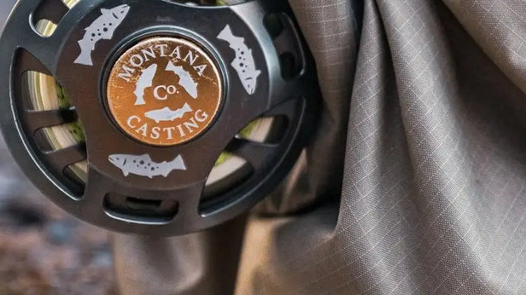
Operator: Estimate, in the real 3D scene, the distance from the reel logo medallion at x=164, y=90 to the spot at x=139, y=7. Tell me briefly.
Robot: Approximately 27 millimetres.
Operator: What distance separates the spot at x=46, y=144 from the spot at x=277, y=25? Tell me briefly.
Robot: I get 84 millimetres.
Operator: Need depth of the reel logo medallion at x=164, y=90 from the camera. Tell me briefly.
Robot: The depth is 379 millimetres.
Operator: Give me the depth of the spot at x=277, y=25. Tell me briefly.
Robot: Its depth is about 397 millimetres.
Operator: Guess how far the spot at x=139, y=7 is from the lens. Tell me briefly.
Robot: Its depth is about 377 millimetres.
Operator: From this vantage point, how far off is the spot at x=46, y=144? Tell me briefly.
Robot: Around 394 millimetres.
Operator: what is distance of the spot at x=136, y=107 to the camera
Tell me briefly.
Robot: It's 379 millimetres away.
